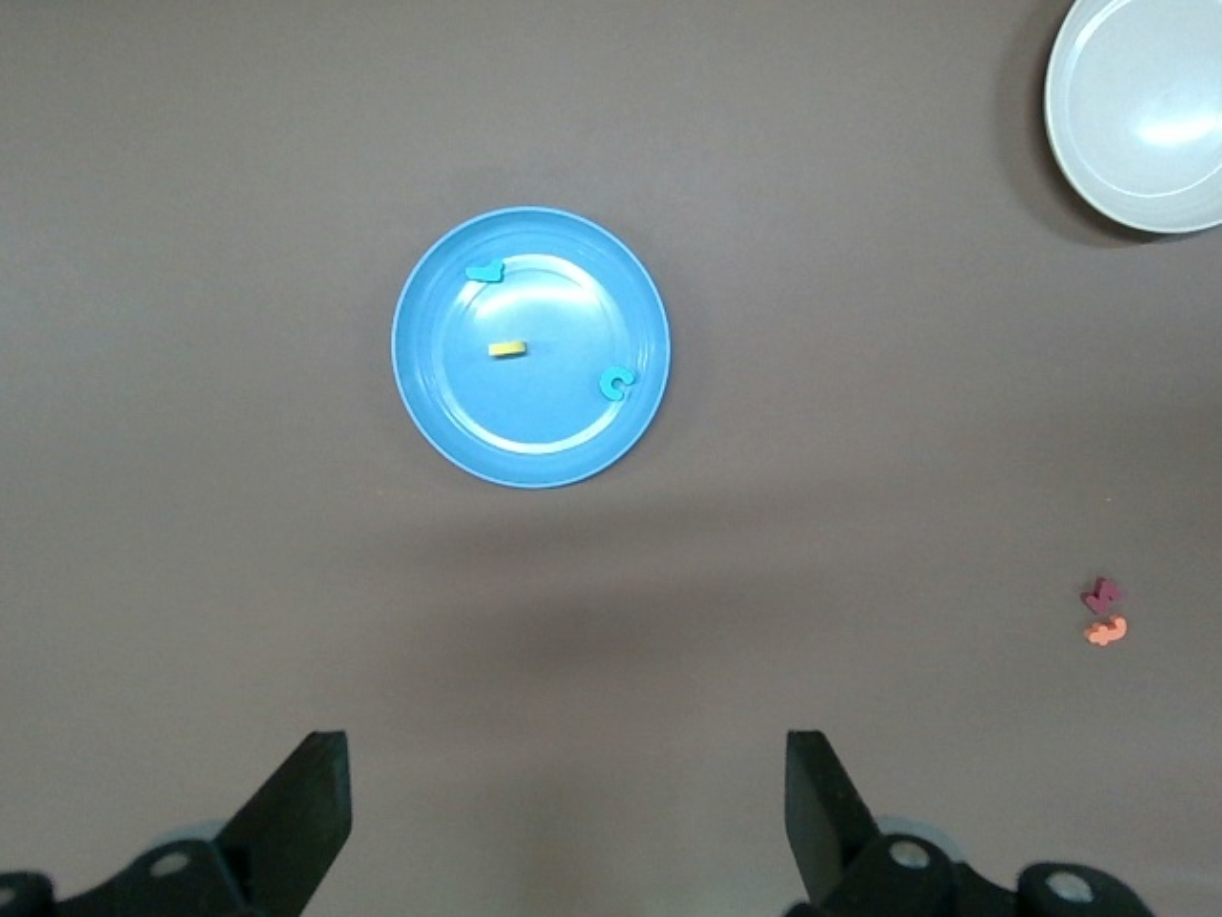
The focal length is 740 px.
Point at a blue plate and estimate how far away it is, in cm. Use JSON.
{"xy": [545, 432], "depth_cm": 54.9}
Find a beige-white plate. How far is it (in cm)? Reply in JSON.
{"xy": [1146, 107], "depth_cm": 53.0}
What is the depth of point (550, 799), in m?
0.603
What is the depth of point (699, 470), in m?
0.565
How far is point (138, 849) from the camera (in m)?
0.597
